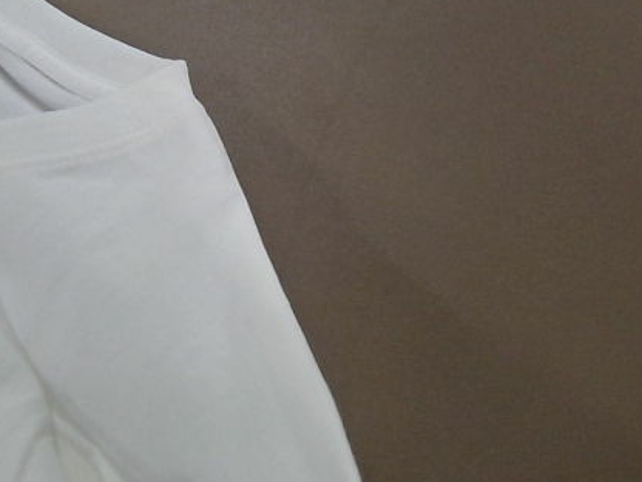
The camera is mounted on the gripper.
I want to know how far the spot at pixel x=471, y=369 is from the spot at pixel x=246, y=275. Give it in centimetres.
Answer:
8.2 cm.
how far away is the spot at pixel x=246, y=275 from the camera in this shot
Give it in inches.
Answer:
8.1 in.
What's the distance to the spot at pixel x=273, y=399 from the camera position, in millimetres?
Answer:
188 mm.
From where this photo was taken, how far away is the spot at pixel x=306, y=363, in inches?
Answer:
7.4 in.
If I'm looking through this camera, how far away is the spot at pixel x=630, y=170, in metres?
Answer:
0.255 m.
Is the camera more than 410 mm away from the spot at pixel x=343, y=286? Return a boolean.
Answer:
False
